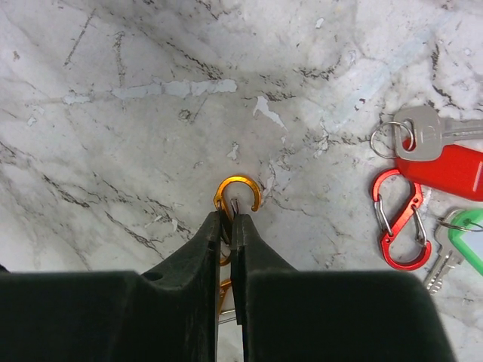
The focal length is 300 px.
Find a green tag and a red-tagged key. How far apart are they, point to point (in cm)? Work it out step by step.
Green tag: at (469, 243), depth ≈ 14.0 cm
Red-tagged key: at (455, 173), depth ≈ 13.3 cm
Gap in the image plane ≈ 3.5 cm
Depth gap = 14.0 - 13.3 = 0.7 cm
Straight-line distance = sqrt(gap in the image plane^2 + depth gap^2) = sqrt(3.5^2 + 0.7^2) = 3.6 cm
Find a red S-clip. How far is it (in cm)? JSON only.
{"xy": [391, 230], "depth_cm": 14.1}
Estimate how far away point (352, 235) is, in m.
0.15
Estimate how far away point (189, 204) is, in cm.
15.6
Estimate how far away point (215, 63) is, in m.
0.14
